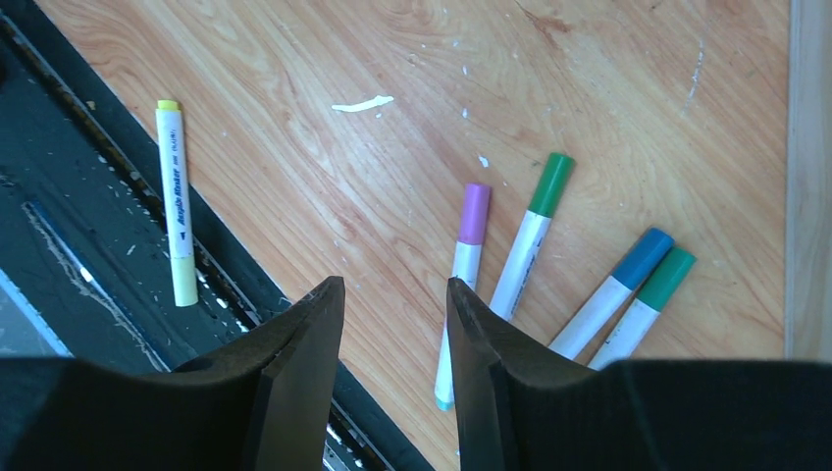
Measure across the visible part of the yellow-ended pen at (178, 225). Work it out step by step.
Real size ≈ 12.2 cm
Endpoints: (167, 100), (186, 306)
Size in pixels = sqrt((186 - 167)^2 + (306 - 100)^2) = 207 px
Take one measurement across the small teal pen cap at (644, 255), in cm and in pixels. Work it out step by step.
Real size ≈ 3.0 cm
Endpoints: (622, 283), (664, 232)
Size in pixels = sqrt((664 - 622)^2 + (283 - 232)^2) = 66 px
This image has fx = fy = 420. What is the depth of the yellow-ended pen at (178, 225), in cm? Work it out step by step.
Distance from the camera = focal length * real size / size in pixels = 420 * 12.2 / 207 = 24.8 cm
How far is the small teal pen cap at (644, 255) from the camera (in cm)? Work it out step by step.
Distance from the camera = focal length * real size / size in pixels = 420 * 3.0 / 66 = 19.1 cm
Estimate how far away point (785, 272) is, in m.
0.192
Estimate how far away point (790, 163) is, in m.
0.185
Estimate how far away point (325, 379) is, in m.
0.111
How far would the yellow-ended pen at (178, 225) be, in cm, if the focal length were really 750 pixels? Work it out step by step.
Distance from the camera = focal length * real size / size in pixels = 750 * 12.2 / 207 = 44.2 cm
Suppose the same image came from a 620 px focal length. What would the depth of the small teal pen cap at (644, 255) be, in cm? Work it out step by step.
Distance from the camera = focal length * real size / size in pixels = 620 * 3.0 / 66 = 28.2 cm
